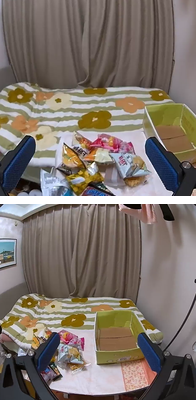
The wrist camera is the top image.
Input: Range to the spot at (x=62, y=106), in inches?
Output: 47.6 in
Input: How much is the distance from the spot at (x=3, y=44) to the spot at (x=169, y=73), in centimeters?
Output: 225.6 cm
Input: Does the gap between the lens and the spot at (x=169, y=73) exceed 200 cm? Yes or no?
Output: no
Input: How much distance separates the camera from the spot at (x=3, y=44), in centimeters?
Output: 131.5 cm
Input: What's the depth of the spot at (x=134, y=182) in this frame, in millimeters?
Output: 357 mm
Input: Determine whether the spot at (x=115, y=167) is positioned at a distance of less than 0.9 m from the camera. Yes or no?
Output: yes
